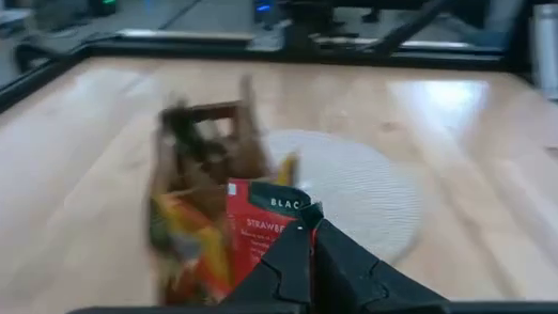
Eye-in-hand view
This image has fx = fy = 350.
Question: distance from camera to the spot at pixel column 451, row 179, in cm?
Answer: approximately 33.1 cm

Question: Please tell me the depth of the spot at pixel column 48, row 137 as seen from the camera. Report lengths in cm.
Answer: approximately 37.4 cm

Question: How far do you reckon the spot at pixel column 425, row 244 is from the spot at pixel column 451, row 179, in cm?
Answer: approximately 9.9 cm

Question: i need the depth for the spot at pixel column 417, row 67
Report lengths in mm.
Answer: approximately 596 mm

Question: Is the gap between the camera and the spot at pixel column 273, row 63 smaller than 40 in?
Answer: yes

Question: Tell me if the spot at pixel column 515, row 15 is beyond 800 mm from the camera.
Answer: no

